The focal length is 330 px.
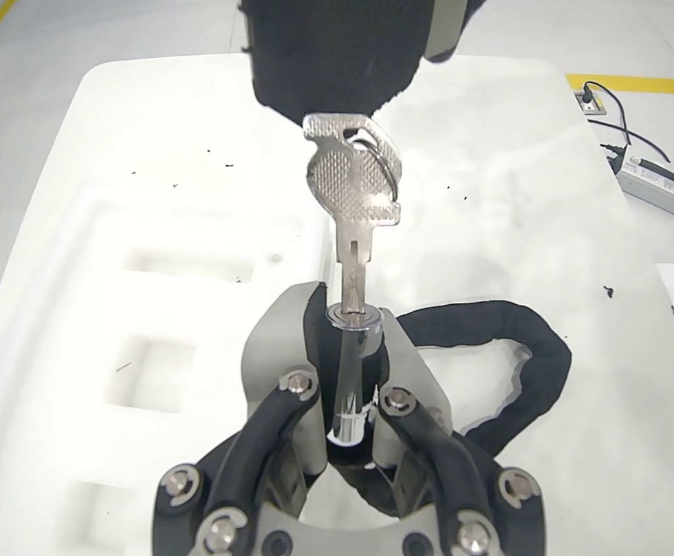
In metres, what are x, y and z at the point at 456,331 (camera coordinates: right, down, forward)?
(0.091, 0.041, 0.246)

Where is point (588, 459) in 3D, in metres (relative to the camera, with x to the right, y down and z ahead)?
(0.181, 0.129, 0.208)

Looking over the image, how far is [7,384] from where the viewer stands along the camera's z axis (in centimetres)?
23.4

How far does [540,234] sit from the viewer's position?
304mm

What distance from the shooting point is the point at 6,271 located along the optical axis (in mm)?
284

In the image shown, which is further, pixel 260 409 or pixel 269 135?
pixel 269 135

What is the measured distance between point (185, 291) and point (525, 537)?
24.2 centimetres

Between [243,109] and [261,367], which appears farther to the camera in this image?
[243,109]

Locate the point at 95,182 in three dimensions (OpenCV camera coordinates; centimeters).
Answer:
(-23.6, -9.4, 33.1)

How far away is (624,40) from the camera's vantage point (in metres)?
1.488

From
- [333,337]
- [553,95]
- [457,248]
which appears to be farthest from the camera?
[553,95]

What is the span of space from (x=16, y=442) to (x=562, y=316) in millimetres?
425

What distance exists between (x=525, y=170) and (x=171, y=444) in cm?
39.5

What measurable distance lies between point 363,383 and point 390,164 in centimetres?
6.1

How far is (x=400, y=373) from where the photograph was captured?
0.088m

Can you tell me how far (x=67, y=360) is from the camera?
0.732 ft

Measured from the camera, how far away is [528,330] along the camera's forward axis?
0.788ft

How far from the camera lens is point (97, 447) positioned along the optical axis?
0.632ft

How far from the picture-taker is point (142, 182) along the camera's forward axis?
33.1 cm

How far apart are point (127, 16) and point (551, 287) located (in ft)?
7.401

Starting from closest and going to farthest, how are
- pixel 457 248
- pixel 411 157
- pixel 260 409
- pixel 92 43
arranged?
pixel 260 409 → pixel 457 248 → pixel 411 157 → pixel 92 43

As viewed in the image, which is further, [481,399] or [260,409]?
[481,399]

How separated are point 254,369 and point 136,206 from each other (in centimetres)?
29.3
